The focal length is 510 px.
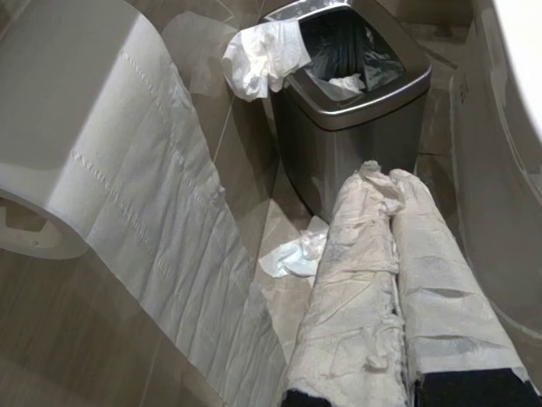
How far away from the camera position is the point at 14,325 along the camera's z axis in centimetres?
34.5

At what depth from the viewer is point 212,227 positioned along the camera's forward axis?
13.86 inches

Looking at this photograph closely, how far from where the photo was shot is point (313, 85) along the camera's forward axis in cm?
65.9

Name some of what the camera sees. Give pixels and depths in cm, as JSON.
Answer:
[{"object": "toilet roll", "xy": [48, 117], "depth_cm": 21.9}]

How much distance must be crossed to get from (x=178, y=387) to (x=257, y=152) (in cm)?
37.6

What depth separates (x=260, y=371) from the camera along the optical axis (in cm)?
51.0

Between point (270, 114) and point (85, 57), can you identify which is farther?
point (270, 114)

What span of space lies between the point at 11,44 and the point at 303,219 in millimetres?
705

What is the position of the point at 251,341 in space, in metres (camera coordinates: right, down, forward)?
(-0.016, 0.126, 0.465)

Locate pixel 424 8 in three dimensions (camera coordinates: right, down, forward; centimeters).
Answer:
(34.9, -44.2, 110.6)

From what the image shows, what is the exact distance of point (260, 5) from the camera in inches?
29.02

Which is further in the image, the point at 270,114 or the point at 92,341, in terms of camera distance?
the point at 270,114

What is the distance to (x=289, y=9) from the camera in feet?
2.367

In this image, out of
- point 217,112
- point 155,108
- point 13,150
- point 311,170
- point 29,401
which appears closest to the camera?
point 13,150

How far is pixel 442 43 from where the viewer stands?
3.618 feet

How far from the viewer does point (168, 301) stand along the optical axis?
0.997 ft

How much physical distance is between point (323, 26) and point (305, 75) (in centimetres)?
12.1

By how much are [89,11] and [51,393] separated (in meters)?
0.281
